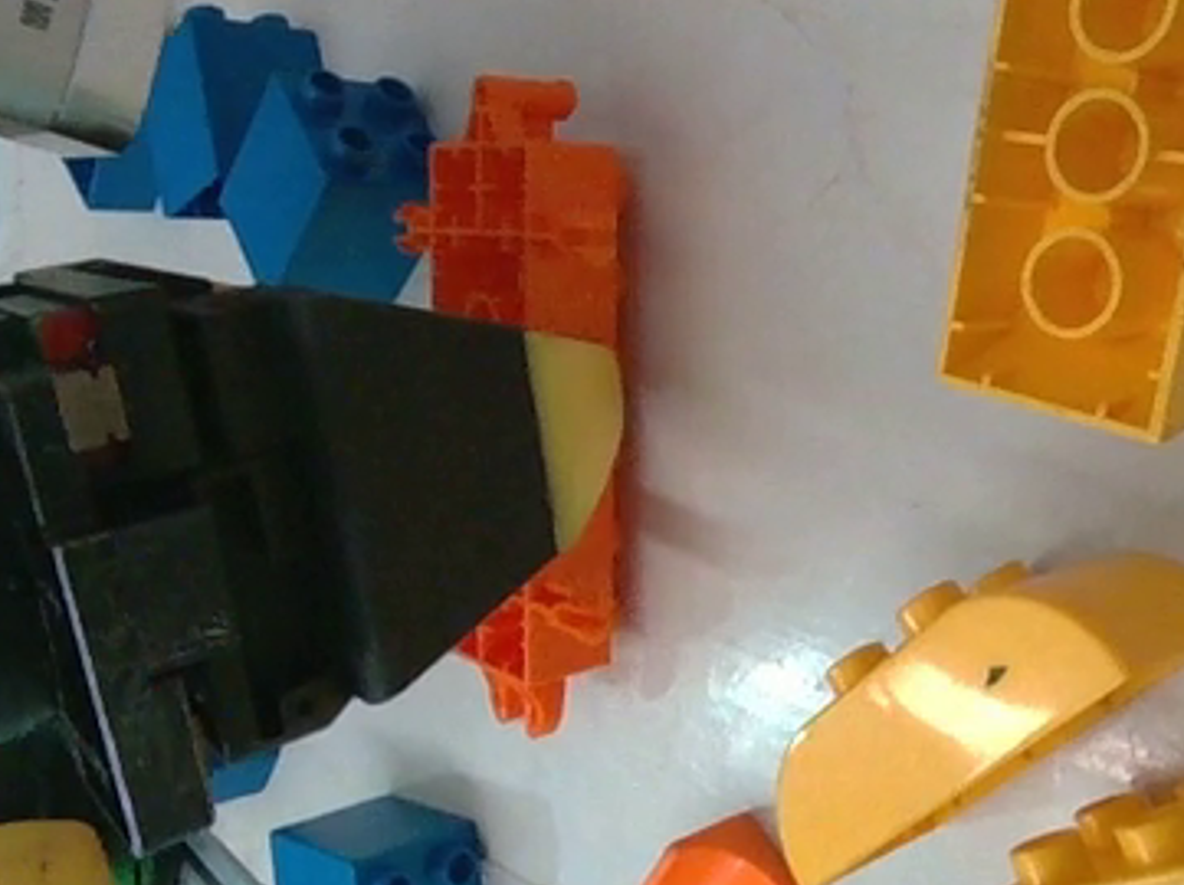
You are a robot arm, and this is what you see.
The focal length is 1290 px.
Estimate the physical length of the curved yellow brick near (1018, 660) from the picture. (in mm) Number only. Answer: 62
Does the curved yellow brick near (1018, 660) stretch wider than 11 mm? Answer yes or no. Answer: yes
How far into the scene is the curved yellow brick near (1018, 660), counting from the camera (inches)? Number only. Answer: 6
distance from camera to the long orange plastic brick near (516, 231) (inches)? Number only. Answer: 9
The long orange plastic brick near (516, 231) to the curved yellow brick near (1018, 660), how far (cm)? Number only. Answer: 12
